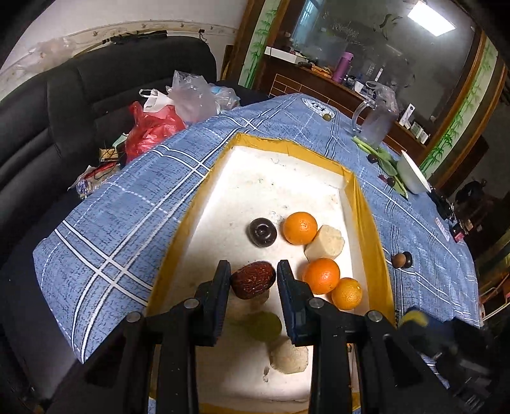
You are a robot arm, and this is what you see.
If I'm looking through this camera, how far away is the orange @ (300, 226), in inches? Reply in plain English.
From the lens, the orange @ (300, 226) is about 7.3 inches away.
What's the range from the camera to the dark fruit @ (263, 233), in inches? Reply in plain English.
The dark fruit @ (263, 233) sits 7.0 inches from the camera.
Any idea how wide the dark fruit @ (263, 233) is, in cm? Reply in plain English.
In reality, the dark fruit @ (263, 233) is 2.8 centimetres wide.
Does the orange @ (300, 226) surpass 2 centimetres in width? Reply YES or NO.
YES
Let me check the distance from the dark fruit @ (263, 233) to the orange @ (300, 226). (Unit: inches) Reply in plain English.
The orange @ (300, 226) lies at a distance from the dark fruit @ (263, 233) of about 1.5 inches.
